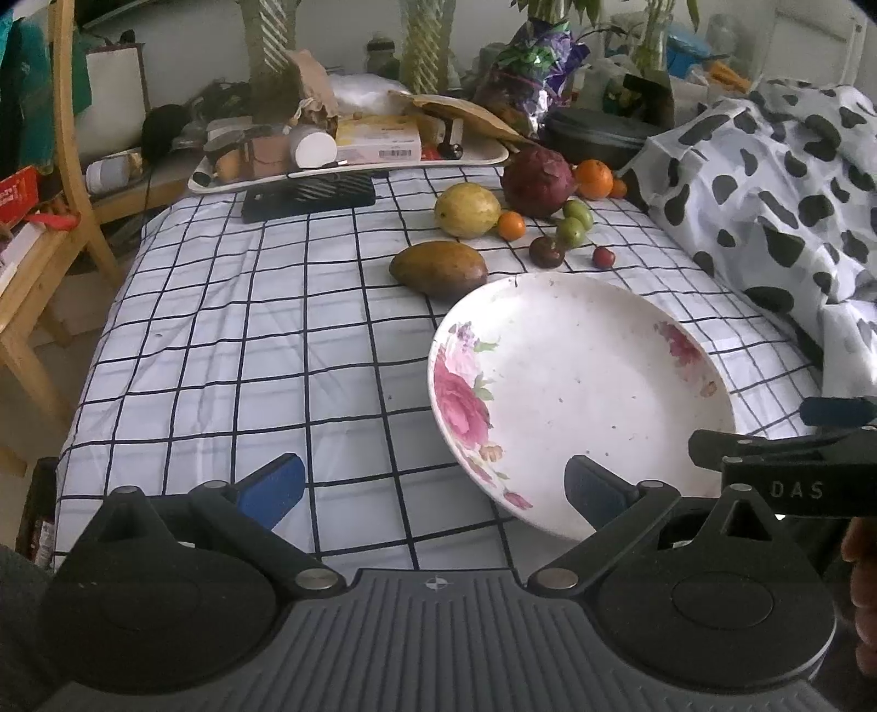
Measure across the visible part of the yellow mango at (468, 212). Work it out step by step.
Real size ≈ 5.8 cm
Edge pixels: (438, 195), (494, 227)
Apparent size = √((494 − 438)² + (227 − 195)²) = 64 px
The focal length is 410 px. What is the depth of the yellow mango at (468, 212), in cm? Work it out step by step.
Distance = focal length × real size ÷ apparent size = 410 × 5.8 ÷ 64 = 37.2 cm
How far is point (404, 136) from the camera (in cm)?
46.7
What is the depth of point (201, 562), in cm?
5.8
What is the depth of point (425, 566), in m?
0.18
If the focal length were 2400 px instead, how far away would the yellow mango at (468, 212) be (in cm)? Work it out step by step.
Distance = focal length × real size ÷ apparent size = 2400 × 5.8 ÷ 64 = 217.5 cm
